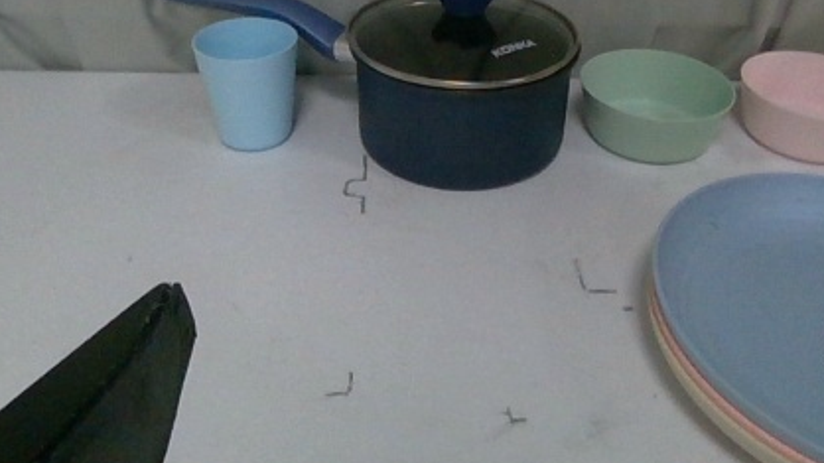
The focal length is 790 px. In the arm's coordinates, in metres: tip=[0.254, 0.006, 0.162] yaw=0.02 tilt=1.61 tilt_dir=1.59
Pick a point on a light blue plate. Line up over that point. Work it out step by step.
Light blue plate: pixel (759, 251)
Going straight down, the gripper lands: below the image
Gap right in the image ~ 0.211 m
Gap up in the image ~ 0.318 m
Image right, in the arm's axes = (cos(yaw), sin(yaw)) = (cos(0.02), sin(0.02)) = (1.000, 0.020)
Image up, in the arm's axes = (-sin(yaw), cos(yaw)) = (-0.020, 1.000)
Move = gap right * image right + gap up * image up = 0.211 * (1.000, 0.020) + 0.318 * (-0.020, 1.000) = (0.205, 0.322) m
Target = tip + move = (0.254, 0.006) + (0.205, 0.322) = (0.459, 0.328) m
Distance to move = sqrt(0.205**2 + 0.322**2) = 0.382 m
Lined up before moving (within 0.02 m)? 0.382 >= 0.02, so no
